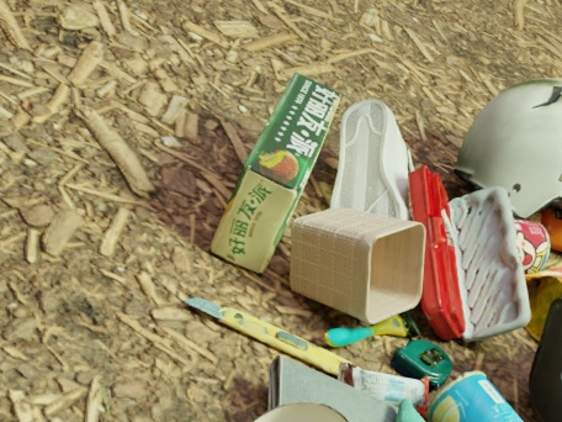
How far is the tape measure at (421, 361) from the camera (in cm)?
113.6
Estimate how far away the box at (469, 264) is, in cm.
122.2
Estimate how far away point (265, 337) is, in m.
1.07
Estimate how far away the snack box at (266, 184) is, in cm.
120.2
